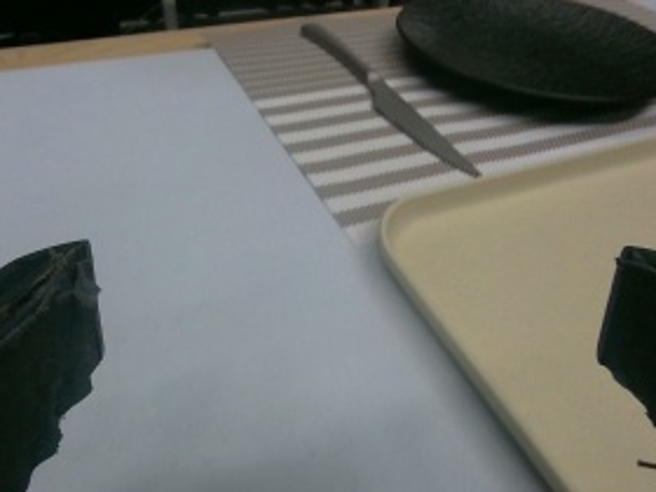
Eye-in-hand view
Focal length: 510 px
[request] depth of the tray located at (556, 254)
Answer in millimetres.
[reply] Looks like 242 millimetres.
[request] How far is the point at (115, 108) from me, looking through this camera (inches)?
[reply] I'd estimate 12.5 inches.
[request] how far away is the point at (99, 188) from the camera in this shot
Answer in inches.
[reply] The depth is 10.2 inches.
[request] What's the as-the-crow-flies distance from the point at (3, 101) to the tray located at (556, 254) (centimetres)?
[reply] Around 33.8 centimetres, point to point.
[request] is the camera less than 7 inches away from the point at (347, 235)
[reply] no
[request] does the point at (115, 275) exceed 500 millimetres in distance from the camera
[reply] no
